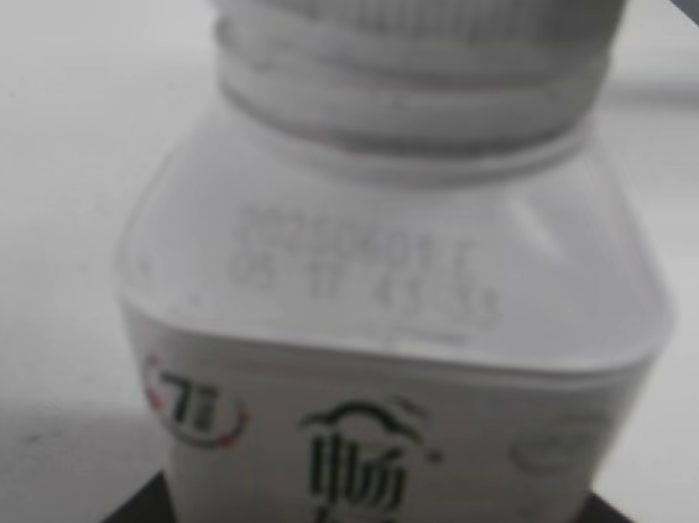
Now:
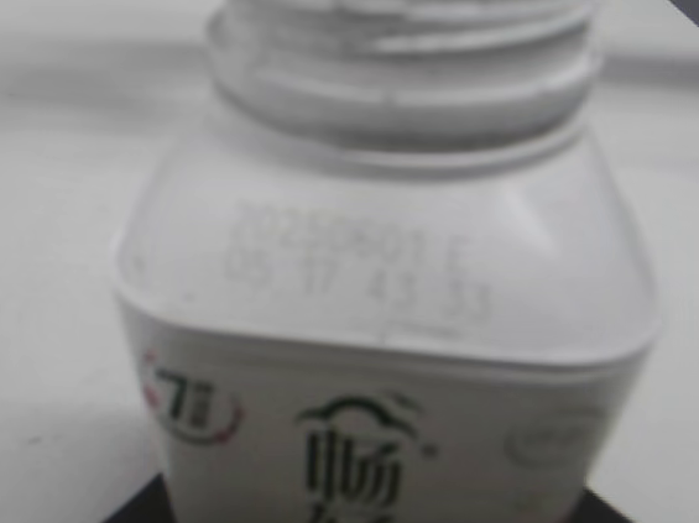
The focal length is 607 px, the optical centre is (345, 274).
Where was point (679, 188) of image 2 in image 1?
[680, 188]
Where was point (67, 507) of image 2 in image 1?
[65, 506]
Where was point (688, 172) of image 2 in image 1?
[689, 172]
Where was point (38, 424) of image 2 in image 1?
[37, 423]
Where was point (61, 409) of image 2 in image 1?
[59, 408]
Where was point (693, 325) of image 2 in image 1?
[694, 325]
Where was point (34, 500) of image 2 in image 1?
[31, 498]
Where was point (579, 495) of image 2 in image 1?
on the gripper
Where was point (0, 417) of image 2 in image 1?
out of view
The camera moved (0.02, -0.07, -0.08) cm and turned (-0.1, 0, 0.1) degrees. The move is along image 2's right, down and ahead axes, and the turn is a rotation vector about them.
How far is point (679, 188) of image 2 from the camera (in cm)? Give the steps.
Same point in image 1: (680, 188)
Lens distortion: small
Corrected for the turn = (680, 188) rotated by (0.1, 0, -0.1) degrees = (680, 186)
Disparity in y = 186 − 188 = -2 px, too small to triangulate
Depth by eye ≈ 24.9 cm
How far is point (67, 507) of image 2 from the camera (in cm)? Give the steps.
Same point in image 1: (65, 506)
Lens distortion: small
Corrected for the turn = (65, 506) rotated by (0.1, 0, -0.1) degrees = (66, 505)
Disparity in y = 505 − 507 = -2 px, too small to triangulate
Depth by eye ≈ 12.7 cm
